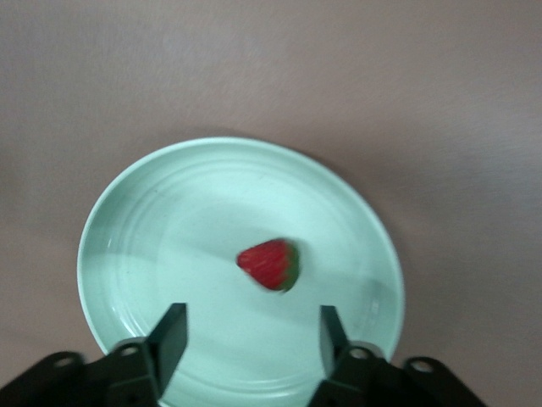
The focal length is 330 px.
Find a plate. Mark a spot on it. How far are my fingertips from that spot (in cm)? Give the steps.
Where the fingertips would meet: at (253, 331), depth ≈ 16.4 cm
Plate: at (170, 225), depth ≈ 21.1 cm
Ahead = object depth − fingertip depth = 21.1 − 16.4 = 4.7 cm
Right of the fingertips ≈ -5.6 cm
Down from the fingertips ≈ -5.1 cm
Straight-line distance = √(ahead² + right² + down²) = √(4.7² + (-5.6)² + (-5.1)²) = 8.9 cm
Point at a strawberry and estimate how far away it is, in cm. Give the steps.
Location: (272, 262)
Edge pixels: (237, 264), (298, 264)
Size in pixels = 298 − 237 = 61 px
Real size ≈ 3.7 cm
Depth = focal length × real size ÷ size in pixels = 330 × 3.7 ÷ 61 = 20.0 cm
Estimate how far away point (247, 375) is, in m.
0.234
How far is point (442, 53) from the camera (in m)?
0.171
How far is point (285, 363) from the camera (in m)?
0.228
